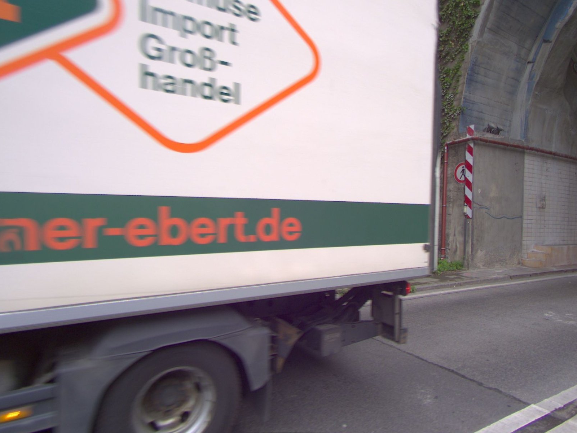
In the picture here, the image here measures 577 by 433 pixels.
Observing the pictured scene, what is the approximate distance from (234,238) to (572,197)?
15.1 m

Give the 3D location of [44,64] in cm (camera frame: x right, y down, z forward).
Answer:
(-103, -62, 151)

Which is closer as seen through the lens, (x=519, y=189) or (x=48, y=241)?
(x=48, y=241)

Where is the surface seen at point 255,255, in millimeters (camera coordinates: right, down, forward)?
(-196, 221, 2073)

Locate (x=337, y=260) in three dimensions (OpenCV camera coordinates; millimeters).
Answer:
(327, 281, 2375)

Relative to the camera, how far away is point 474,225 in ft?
10.3

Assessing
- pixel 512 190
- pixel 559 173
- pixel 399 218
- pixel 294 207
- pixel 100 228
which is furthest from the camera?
pixel 559 173

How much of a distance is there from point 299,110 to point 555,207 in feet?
44.2

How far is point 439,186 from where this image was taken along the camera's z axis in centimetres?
290

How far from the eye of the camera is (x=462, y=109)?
3.00m

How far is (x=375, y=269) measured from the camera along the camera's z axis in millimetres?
2563

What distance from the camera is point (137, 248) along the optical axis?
1.74 metres

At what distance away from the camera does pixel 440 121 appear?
2.89m

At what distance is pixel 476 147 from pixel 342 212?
1594 mm

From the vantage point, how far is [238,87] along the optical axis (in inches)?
78.8

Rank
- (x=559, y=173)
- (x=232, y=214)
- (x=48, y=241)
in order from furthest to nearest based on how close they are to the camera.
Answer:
(x=559, y=173)
(x=232, y=214)
(x=48, y=241)

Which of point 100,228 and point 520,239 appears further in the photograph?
point 520,239

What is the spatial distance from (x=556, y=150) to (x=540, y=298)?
7798 mm

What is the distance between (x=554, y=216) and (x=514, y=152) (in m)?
3.14

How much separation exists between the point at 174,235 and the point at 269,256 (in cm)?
57

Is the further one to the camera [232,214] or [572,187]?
[572,187]

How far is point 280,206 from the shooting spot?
2176mm

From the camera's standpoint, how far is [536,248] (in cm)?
1118
